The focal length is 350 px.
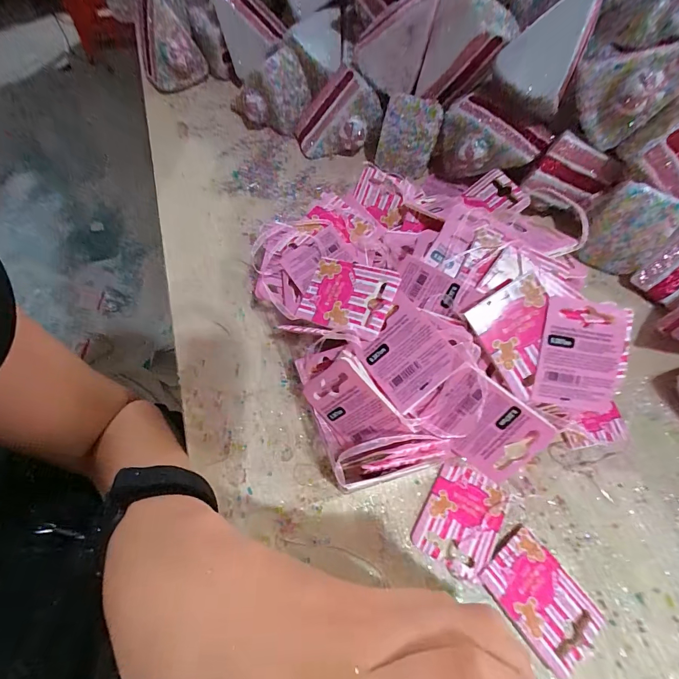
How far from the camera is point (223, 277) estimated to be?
0.309 m

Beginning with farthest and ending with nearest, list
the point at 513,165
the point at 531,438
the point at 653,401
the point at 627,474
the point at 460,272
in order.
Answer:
the point at 513,165 → the point at 653,401 → the point at 627,474 → the point at 460,272 → the point at 531,438

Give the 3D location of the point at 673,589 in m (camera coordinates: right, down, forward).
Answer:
(0.197, 0.148, 0.209)

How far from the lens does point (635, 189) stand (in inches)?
10.87

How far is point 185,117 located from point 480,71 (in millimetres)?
331

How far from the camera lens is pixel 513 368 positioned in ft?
0.631

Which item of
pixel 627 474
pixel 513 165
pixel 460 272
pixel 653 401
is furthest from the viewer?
pixel 513 165

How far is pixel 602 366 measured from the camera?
0.631 ft

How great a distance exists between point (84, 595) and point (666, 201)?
0.536 meters

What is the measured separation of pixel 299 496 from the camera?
0.228 meters

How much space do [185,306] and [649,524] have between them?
1.191 ft

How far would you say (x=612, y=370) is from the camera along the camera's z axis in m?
0.192

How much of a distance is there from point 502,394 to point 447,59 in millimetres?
337

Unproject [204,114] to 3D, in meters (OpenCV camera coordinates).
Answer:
(-0.167, -0.277, 0.435)

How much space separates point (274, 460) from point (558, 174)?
32.3 cm

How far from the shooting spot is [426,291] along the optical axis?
0.691 ft

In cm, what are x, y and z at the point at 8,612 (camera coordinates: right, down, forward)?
(-22.7, 18.8, 24.3)

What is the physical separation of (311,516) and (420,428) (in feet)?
0.307

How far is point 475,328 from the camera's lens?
19.6cm

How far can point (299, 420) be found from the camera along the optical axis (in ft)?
0.819

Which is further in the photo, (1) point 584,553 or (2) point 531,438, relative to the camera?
(1) point 584,553

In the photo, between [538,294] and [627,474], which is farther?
[627,474]

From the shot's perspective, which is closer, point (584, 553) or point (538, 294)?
point (538, 294)
